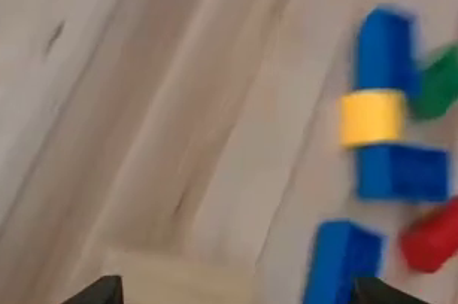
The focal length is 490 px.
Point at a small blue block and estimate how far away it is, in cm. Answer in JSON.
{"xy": [348, 246], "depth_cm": 25.3}
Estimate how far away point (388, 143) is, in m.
0.272
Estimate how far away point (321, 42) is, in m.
0.278
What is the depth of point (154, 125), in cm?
22.1
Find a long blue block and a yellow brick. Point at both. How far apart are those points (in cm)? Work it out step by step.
Long blue block: at (403, 173), depth ≈ 27.6 cm
Yellow brick: at (370, 108), depth ≈ 27.5 cm
Offset across the image ≈ 4.2 cm
Depth offset = 27.6 - 27.5 = 0.1 cm
Distance = sqrt(offset across the image^2 + depth offset^2) = sqrt(4.2^2 + 0.1^2) = 4.2 cm
